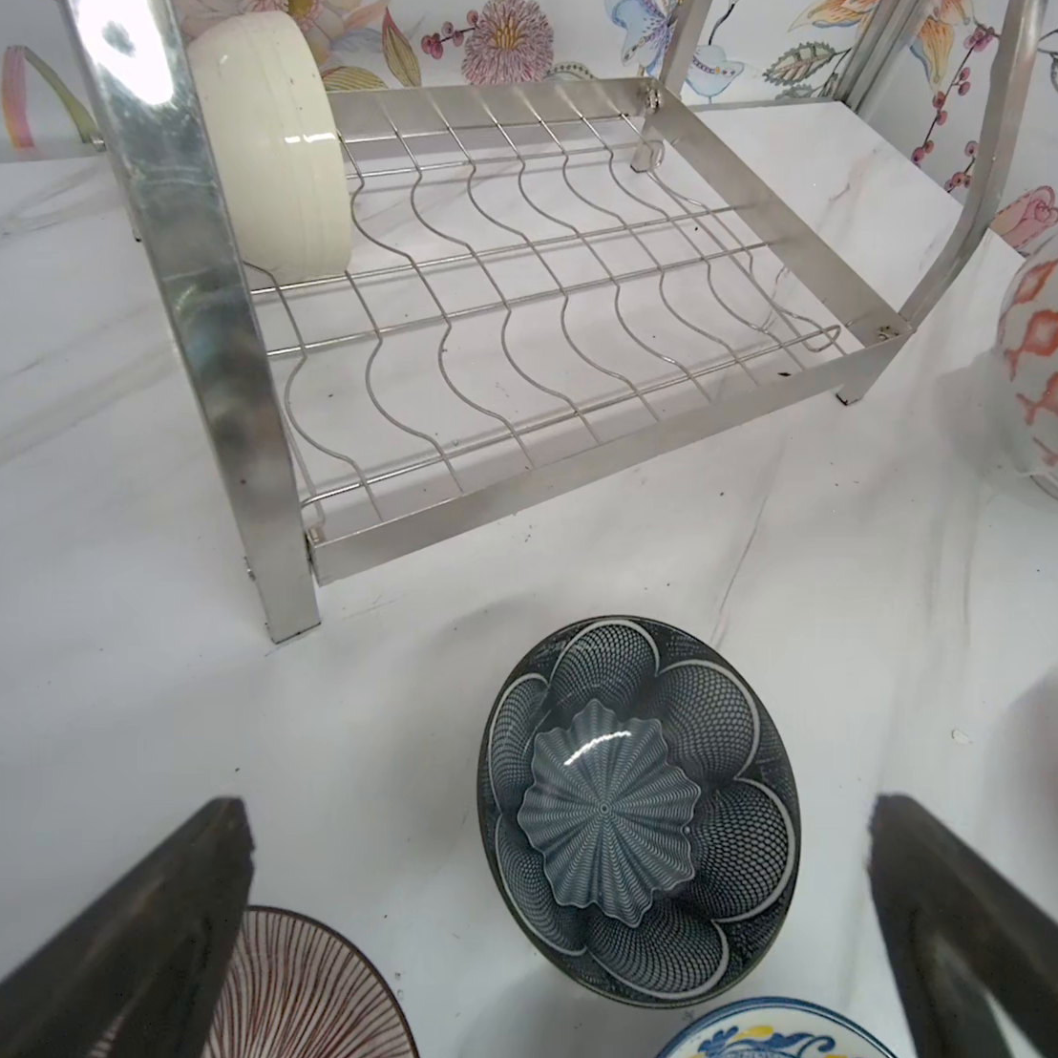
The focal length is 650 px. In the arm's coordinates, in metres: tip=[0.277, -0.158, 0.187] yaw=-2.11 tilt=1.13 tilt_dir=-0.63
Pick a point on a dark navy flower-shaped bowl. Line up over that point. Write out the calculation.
Dark navy flower-shaped bowl: at (638, 803)
Spot straight below the gripper: (456, 939)
Gap right in the image: about 0.068 m
Gap up in the image: about 0.043 m
Image right, in the arm's axes = (cos(yaw), sin(yaw)) = (cos(-2.11), sin(-2.11)) = (-0.513, -0.858)
Image up, in the arm's axes = (-sin(yaw), cos(yaw)) = (0.858, -0.513)
Move = gap right * image right + gap up * image up = 0.068 * (-0.513, -0.858) + 0.043 * (0.858, -0.513) = (0.002, -0.080) m
Goal = tip + move = (0.277, -0.158) + (0.002, -0.080) = (0.279, -0.238) m
Distance to move = sqrt(0.002^2 + (-0.080)^2) = 0.080 m
Already lined up (within 0.02 m)? 0.080 >= 0.02, so no
